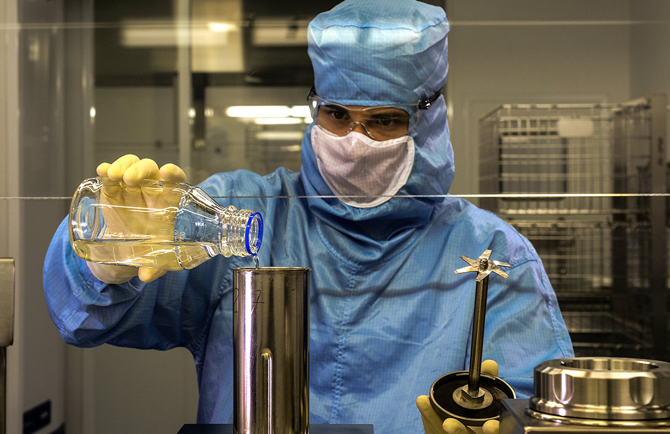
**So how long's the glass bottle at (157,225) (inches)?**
7.5 in

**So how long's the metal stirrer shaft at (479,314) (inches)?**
5.7 in

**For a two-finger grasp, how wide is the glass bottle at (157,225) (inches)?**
3.3 in

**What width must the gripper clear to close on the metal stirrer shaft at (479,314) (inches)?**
0.5 in

